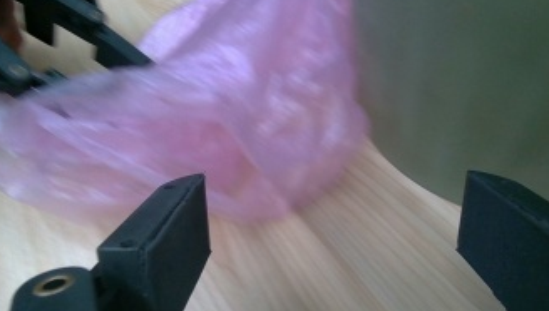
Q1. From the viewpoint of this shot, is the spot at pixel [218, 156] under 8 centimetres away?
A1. no

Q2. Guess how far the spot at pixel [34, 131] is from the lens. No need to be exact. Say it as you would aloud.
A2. seventeen centimetres

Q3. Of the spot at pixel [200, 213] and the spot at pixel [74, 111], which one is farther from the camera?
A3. the spot at pixel [74, 111]

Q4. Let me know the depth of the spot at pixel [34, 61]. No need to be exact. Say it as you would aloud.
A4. twenty-seven centimetres

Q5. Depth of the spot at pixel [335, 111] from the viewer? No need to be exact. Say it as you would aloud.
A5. eighteen centimetres

